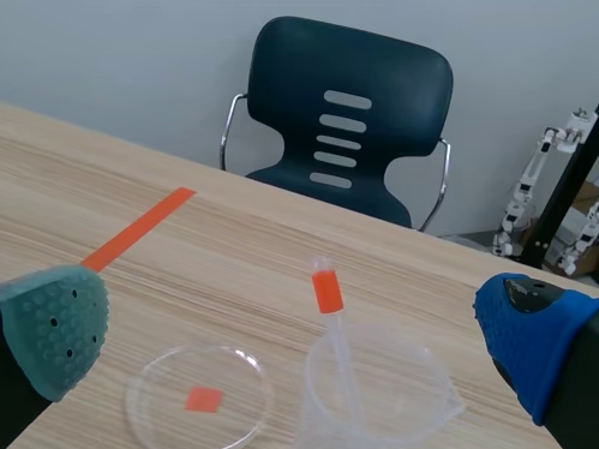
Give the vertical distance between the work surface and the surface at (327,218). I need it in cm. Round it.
0 cm

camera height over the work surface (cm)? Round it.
27 cm

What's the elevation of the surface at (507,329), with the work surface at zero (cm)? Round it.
21 cm

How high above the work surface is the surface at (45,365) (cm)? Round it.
19 cm

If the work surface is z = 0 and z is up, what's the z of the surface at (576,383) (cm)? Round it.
22 cm

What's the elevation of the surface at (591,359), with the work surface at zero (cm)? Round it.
22 cm

